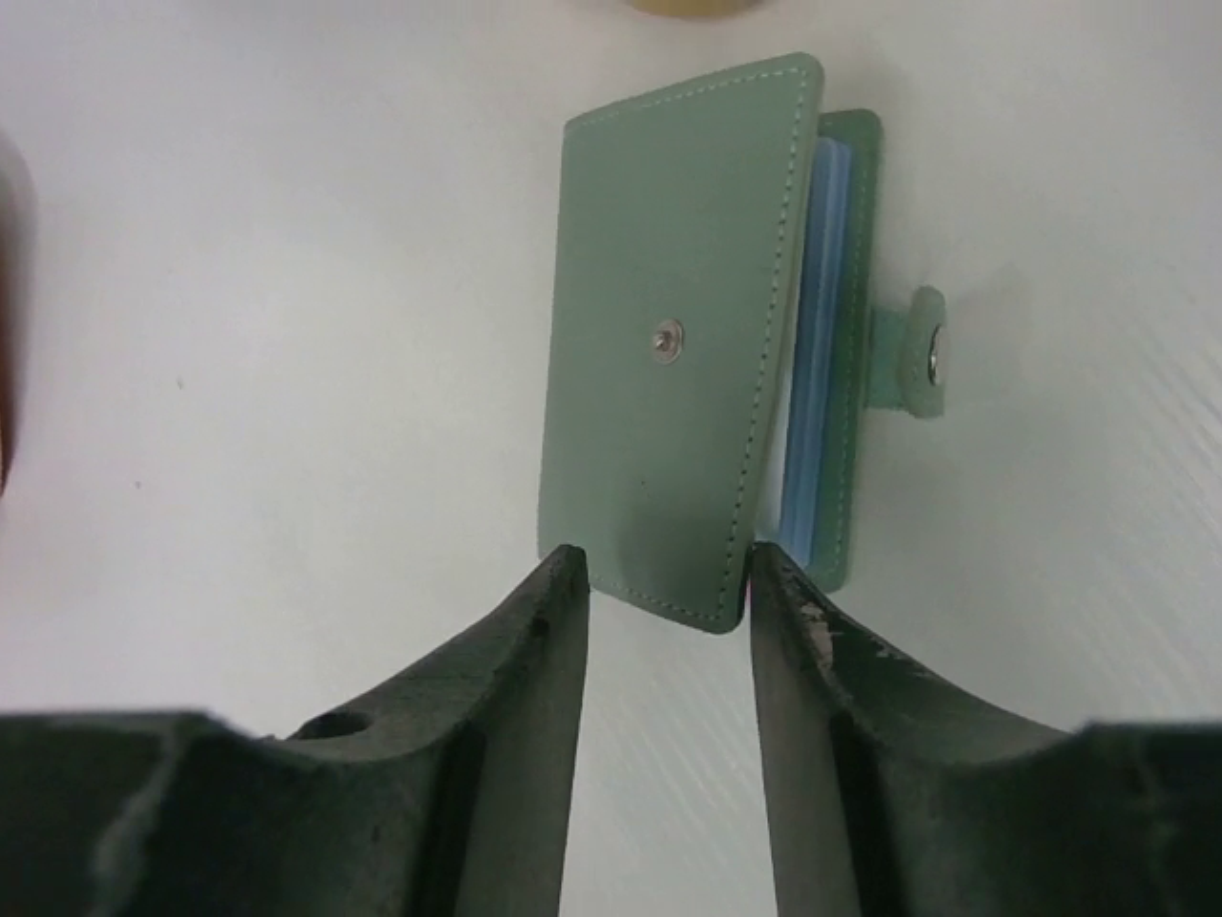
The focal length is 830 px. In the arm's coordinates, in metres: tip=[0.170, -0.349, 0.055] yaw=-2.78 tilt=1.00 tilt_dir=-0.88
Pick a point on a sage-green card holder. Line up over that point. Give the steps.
Sage-green card holder: at (684, 157)
Going straight down, the gripper lands at: (676, 562)
Error right in the image ≈ 0.002 m
Error up in the image ≈ 0.075 m
Image right, in the arm's axes = (cos(yaw), sin(yaw)) = (cos(-2.78), sin(-2.78)) = (-0.935, -0.354)
Image up, in the arm's axes = (-sin(yaw), cos(yaw)) = (0.354, -0.935)
Move = error right × image right + error up × image up = 0.002 × (-0.935, -0.354) + 0.075 × (0.354, -0.935) = (0.025, -0.071) m
Target = tip + move = (0.170, -0.349) + (0.025, -0.071) = (0.195, -0.420) m
Distance to move = √(0.025² + (-0.071)²) = 0.075 m
Already lined up (within 0.02 m)? 0.075 ≥ 0.02, so no
